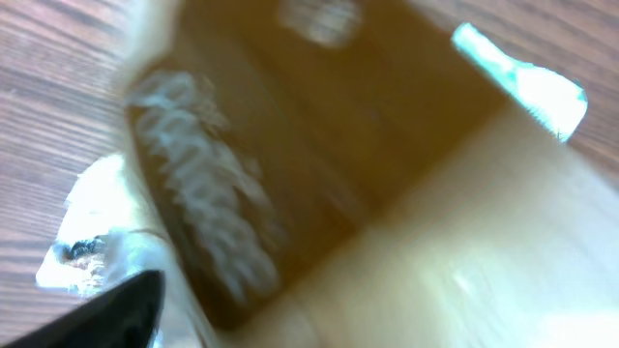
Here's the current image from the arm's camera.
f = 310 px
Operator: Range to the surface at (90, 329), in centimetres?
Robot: 6.6 centimetres.
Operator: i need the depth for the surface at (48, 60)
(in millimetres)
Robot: 137 millimetres.
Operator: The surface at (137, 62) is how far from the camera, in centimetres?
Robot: 14.2 centimetres.
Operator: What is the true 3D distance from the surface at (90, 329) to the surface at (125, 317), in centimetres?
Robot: 1.2 centimetres.
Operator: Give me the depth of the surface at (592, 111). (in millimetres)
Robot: 181 millimetres.
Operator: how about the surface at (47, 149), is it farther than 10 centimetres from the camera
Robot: Yes.
